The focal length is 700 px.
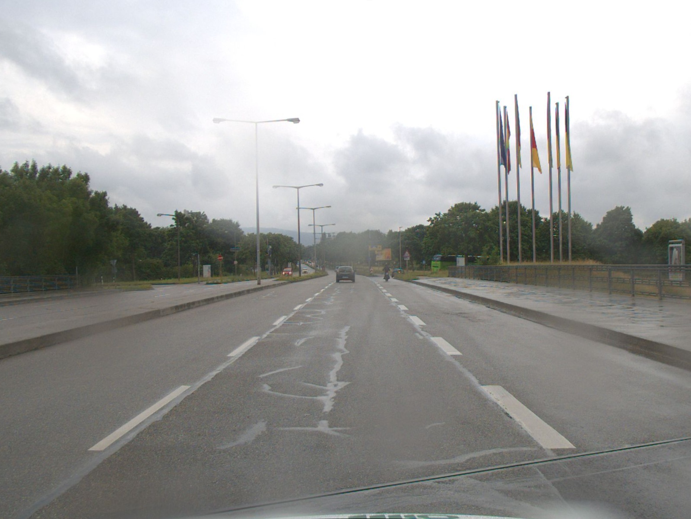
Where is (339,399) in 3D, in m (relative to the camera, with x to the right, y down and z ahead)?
(-0.07, 1.45, 7.58)

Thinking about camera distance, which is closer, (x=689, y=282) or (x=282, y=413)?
(x=282, y=413)

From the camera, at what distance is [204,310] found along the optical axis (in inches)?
861

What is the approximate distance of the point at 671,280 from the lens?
20808 mm

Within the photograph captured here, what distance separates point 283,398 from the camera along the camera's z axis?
24.8 feet

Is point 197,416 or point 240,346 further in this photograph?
point 240,346

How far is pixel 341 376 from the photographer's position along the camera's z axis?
29.9 ft

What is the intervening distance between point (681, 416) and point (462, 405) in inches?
82.9

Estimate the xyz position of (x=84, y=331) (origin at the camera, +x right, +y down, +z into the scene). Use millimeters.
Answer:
(-5341, 1393, 14484)

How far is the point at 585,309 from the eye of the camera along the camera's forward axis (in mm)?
17731

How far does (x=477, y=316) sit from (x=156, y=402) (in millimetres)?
13231

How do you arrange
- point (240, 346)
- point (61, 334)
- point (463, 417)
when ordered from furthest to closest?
point (61, 334), point (240, 346), point (463, 417)

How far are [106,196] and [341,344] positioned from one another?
2039 inches

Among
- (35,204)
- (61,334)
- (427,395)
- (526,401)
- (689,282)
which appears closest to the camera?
(526,401)

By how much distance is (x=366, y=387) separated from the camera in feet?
26.8

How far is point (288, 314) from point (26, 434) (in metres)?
14.3

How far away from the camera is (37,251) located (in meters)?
55.2

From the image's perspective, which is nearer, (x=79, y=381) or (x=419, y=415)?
(x=419, y=415)

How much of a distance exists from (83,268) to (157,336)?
4845cm

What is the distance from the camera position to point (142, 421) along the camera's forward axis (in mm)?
6503

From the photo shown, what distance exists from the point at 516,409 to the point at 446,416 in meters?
0.78

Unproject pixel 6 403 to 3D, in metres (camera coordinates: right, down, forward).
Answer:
(-3.53, 1.42, 7.38)

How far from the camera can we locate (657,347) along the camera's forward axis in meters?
11.5
